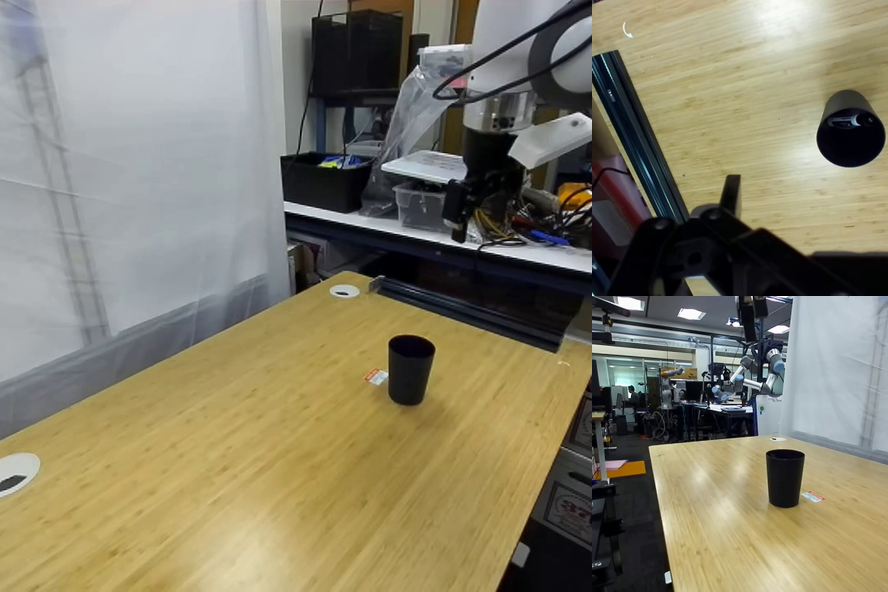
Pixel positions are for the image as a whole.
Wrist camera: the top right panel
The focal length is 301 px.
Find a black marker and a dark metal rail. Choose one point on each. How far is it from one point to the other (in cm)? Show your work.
Black marker: at (845, 122), depth: about 44.7 cm
Dark metal rail: at (634, 135), depth: about 57.4 cm
Offset across the image: about 37.0 cm
Depth offset = 57.4 - 44.7 = 12.7 cm
Straight-line distance = sqrt(offset across the image^2 + depth offset^2) = sqrt(37.0^2 + 12.7^2) = 39.1 cm
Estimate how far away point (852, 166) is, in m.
0.421
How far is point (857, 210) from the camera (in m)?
0.597
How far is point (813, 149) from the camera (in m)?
0.554
